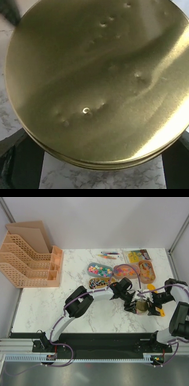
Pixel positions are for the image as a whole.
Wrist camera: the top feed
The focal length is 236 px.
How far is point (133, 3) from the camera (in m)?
0.10
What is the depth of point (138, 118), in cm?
8.7
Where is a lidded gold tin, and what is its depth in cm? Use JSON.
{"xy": [105, 70], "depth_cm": 9.2}
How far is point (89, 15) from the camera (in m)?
0.10
